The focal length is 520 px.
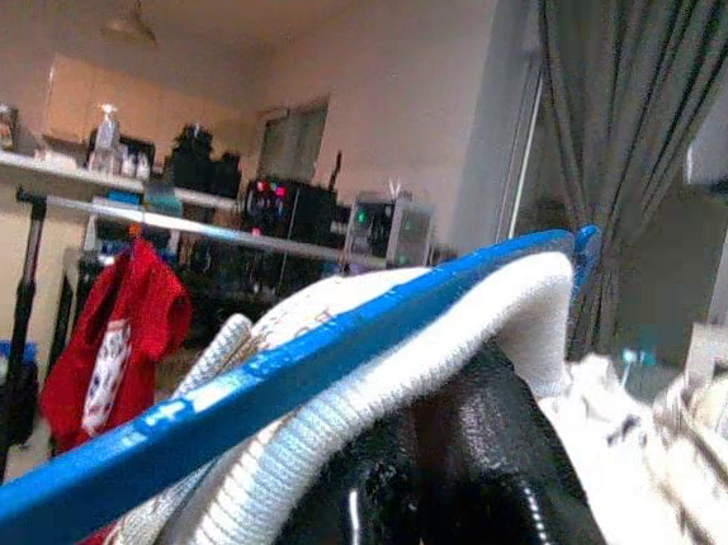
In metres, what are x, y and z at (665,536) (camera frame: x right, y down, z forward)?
(0.252, 0.221, 0.433)

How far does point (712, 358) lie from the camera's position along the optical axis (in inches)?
45.07

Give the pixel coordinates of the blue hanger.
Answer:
(269, 371)

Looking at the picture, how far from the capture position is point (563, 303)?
83 millimetres

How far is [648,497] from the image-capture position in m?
0.51

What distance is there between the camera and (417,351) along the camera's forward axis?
65 mm

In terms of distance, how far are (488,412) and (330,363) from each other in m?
0.02

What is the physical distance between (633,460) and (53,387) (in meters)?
0.98

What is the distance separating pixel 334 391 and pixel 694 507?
0.54 m

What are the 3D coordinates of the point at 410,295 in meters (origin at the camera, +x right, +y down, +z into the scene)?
(0.006, 0.003, 0.067)

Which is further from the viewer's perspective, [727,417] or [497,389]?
[727,417]

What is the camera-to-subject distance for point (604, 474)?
56.4 cm

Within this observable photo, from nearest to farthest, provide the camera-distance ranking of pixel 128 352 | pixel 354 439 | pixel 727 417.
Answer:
pixel 354 439
pixel 727 417
pixel 128 352

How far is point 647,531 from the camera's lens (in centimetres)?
43.8

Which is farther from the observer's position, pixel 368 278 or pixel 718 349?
pixel 718 349

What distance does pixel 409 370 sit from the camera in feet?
0.21

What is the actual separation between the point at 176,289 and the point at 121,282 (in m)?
0.21

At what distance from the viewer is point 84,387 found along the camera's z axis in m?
0.96
